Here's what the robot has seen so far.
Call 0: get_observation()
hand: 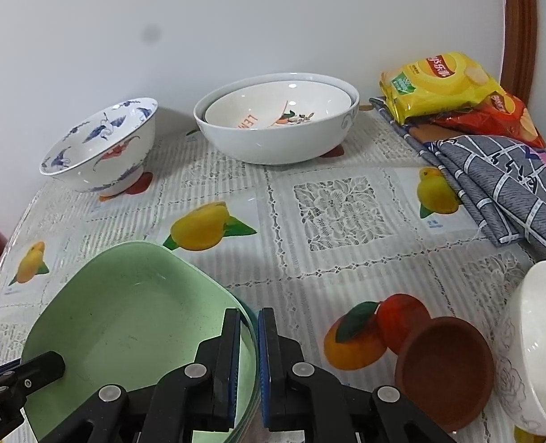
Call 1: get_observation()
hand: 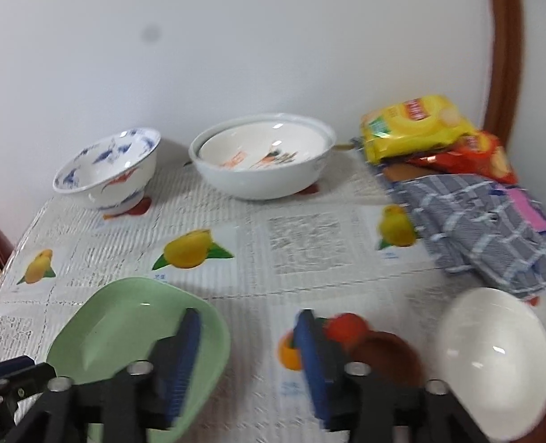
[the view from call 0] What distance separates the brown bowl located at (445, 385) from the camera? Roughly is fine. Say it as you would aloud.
five inches
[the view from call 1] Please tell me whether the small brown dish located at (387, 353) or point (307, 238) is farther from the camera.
point (307, 238)
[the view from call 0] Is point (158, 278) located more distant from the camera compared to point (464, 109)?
no
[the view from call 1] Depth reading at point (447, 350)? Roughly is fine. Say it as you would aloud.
six inches
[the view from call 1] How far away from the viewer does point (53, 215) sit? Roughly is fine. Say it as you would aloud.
fifteen inches
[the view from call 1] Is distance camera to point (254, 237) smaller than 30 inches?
yes
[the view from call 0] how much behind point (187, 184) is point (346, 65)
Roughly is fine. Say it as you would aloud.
three inches
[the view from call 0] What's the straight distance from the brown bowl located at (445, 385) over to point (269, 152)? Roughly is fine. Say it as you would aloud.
ten inches
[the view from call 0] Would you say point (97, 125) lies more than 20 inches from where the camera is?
no
